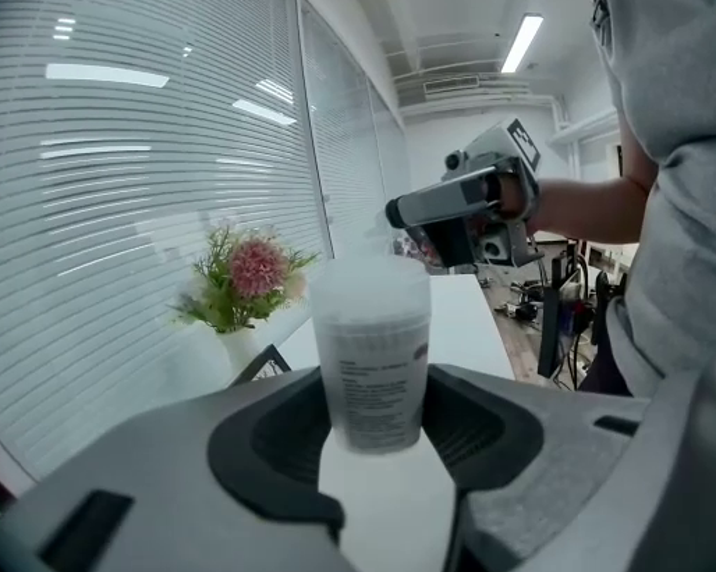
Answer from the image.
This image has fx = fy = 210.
- what is distance between the surface at 255,157 and the surface at 422,220
In feet, please.
- approx 2.1 feet
- Is the surface at 517,139 farther from the camera than the surface at 255,157, or is it the other way around?
- My answer is the surface at 255,157.
- Which one is deeper in the image, the surface at 422,220 or the surface at 387,81?
- The surface at 387,81 is deeper.
- So how far away from us is the surface at 436,85 in this picture in feet?
- About 8.5 feet.
- What's the camera's distance to the surface at 380,187 in feet?
- The surface at 380,187 sits about 5.6 feet away.
